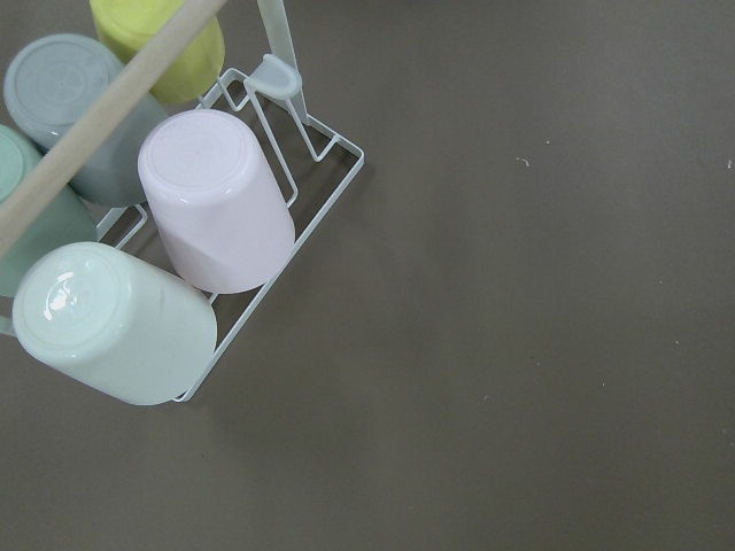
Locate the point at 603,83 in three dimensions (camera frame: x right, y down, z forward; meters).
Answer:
(0.193, -0.160, 0.437)

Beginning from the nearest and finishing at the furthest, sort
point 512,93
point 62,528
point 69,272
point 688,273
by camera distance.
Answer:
point 69,272, point 62,528, point 688,273, point 512,93

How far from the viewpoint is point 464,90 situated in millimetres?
433

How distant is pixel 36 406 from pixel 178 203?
231 millimetres

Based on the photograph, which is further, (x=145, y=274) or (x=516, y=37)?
(x=516, y=37)

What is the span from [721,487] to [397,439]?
22.7 centimetres

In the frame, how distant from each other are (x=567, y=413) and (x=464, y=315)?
3.92 inches

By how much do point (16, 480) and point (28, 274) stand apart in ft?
0.694

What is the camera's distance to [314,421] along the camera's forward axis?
37.3 centimetres

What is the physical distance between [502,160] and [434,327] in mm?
144

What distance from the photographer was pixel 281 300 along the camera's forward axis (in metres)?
0.391

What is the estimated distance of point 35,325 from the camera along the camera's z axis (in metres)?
0.220

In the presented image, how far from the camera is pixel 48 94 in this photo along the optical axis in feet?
0.822

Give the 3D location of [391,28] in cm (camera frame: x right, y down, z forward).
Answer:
(1.9, -20.9, 44.4)

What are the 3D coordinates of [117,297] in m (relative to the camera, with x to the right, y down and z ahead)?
(-0.106, 0.008, 0.226)

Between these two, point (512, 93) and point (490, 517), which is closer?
point (490, 517)

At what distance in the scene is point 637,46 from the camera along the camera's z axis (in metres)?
0.445

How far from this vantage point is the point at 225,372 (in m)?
0.378

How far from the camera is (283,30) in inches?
12.25

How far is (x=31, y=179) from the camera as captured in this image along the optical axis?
8.93 inches

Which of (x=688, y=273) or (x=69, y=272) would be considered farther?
(x=688, y=273)

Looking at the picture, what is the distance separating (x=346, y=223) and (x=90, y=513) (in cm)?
26.6

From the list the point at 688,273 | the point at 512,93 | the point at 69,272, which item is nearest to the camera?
the point at 69,272
